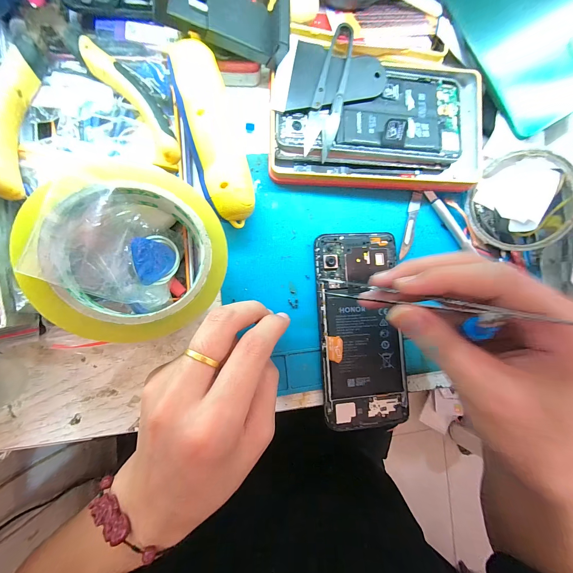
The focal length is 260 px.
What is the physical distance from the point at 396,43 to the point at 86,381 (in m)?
0.366

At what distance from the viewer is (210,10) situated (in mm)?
165

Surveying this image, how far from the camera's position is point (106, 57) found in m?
0.163

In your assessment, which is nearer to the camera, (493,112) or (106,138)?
(106,138)

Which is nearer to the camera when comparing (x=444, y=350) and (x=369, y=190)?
(x=444, y=350)

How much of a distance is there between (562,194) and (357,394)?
0.806 feet

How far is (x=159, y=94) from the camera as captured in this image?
185 mm

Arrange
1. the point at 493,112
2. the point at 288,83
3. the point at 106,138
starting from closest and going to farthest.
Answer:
1. the point at 106,138
2. the point at 288,83
3. the point at 493,112

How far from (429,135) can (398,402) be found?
222mm

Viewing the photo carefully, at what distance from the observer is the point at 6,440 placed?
179mm

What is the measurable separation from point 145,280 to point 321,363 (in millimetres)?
141

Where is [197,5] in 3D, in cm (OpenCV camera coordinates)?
(-5.6, -17.7, 16.2)

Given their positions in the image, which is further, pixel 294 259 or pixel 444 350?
pixel 294 259

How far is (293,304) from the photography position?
0.209 m

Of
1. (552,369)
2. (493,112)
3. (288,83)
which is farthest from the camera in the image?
(493,112)

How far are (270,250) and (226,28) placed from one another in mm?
151

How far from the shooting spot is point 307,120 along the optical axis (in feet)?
0.658

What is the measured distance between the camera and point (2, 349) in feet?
0.587

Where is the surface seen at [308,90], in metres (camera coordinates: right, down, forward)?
(0.017, -0.151, 0.197)

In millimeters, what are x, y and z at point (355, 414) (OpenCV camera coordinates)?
(55, 102, 203)

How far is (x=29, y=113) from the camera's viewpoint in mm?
167

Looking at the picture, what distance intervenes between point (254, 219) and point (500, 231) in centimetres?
22.5

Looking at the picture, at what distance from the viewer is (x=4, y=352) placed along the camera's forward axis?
0.590 feet
